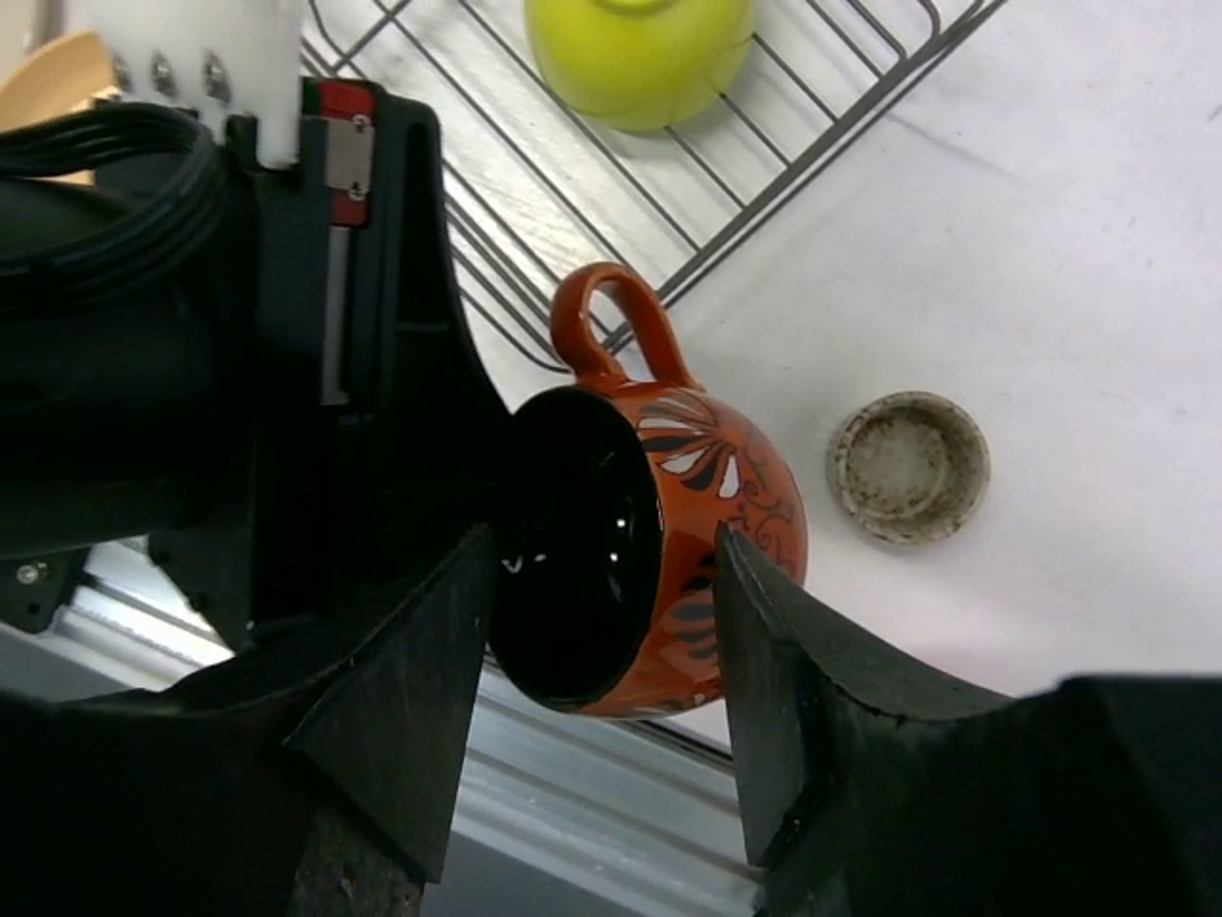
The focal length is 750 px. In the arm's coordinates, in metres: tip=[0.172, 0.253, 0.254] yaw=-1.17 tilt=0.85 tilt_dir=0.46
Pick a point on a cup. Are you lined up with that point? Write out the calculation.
Cup: at (587, 501)
Going straight down, the gripper lands at: (612, 529)
Offset right in the image ≈ -0.006 m
Offset up in the image ≈ 0.007 m
Image right, in the arm's axes = (cos(yaw), sin(yaw)) = (cos(-1.17), sin(-1.17)) = (0.390, -0.921)
Image up, in the arm's axes = (-sin(yaw), cos(yaw)) = (0.921, 0.390)
Move = offset right · image right + offset up · image up = -0.006 · (0.390, -0.921) + 0.007 · (0.921, 0.390) = (0.004, 0.008) m
Target = tip + move = (0.172, 0.253) + (0.004, 0.008) = (0.176, 0.261) m
Distance to move = √(0.004² + 0.008²) = 0.009 m
Lined up (within 0.02 m)? 0.009 < 0.02, so yes
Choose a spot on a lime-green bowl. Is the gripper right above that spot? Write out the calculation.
Lime-green bowl: at (638, 65)
Going straight down, the gripper lands at: (612, 529)
Offset right in the image ≈ -0.003 m
Offset up in the image ≈ 0.183 m
Image right, in the arm's axes = (cos(yaw), sin(yaw)) = (cos(-1.17), sin(-1.17)) = (0.390, -0.921)
Image up, in the arm's axes = (-sin(yaw), cos(yaw)) = (0.921, 0.390)
Move = offset right · image right + offset up · image up = -0.003 · (0.390, -0.921) + 0.183 · (0.921, 0.390) = (0.167, 0.074) m
Target = tip + move = (0.172, 0.253) + (0.167, 0.074) = (0.339, 0.327) m
Distance to move = √(0.167² + 0.074²) = 0.183 m
Lined up (within 0.02 m)? 0.183 ≥ 0.02, so no
